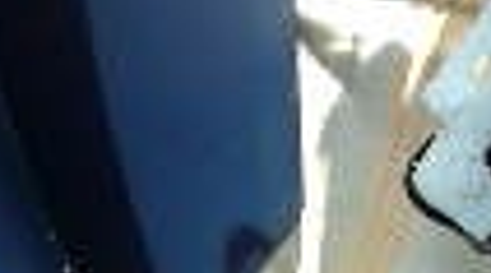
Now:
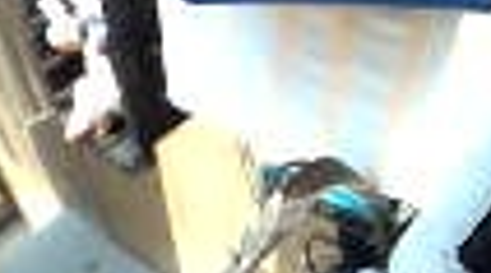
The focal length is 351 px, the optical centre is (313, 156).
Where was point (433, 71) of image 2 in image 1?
out of view
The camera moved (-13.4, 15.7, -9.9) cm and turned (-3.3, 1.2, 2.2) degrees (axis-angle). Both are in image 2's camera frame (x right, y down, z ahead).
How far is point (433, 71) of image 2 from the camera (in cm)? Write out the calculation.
Same point in image 1: out of view, so can't triangulate
Depth by eye ~ 29.9 cm
